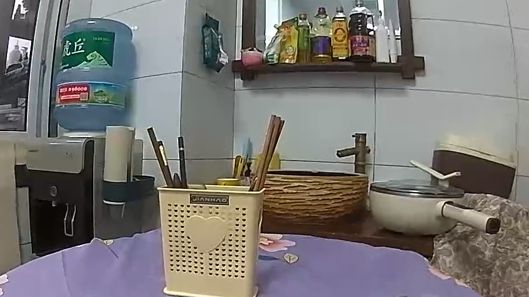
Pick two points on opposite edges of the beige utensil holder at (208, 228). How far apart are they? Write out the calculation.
True size ≈ 13.3 cm
Edges: (162, 239), (258, 245)
Size in the image = √((258 - 162)² + (245 - 239)²) = 96 px
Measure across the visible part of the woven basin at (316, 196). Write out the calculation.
True size ≈ 13.5 cm
Edges: (315, 220), (316, 172)
Size in the image = √((316 - 315)² + (220 - 172)²) = 48 px
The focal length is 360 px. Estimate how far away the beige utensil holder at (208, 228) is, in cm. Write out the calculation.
Depth = focal length · true size / size in the image = 360 · 13.3 / 96 = 49.9 cm
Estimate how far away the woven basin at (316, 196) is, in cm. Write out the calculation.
Depth = focal length · true size / size in the image = 360 · 13.5 / 48 = 101.2 cm
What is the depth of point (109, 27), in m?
1.02
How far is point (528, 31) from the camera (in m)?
0.96
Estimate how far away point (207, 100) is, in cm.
130.0
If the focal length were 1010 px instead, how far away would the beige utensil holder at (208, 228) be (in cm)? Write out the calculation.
Depth = focal length · true size / size in the image = 1010 · 13.3 / 96 = 139.9 cm
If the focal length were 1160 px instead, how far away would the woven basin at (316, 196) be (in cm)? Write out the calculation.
Depth = focal length · true size / size in the image = 1160 · 13.5 / 48 = 326.2 cm
